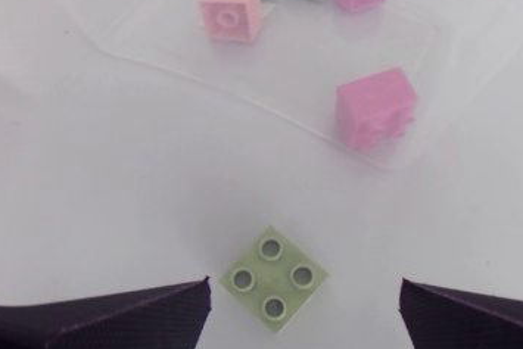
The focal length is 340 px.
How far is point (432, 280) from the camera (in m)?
0.144
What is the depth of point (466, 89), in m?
0.180
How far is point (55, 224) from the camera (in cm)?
15.0
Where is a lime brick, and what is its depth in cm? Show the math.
Position in the image: (276, 279)
Edge pixels: (243, 251), (303, 306)
Size in pixels = sqrt((303 - 243)^2 + (306 - 251)^2) = 81 px
True size: about 3.1 cm
Distance = focal length * true size / size in pixels = 340 * 3.1 / 81 = 13.0 cm
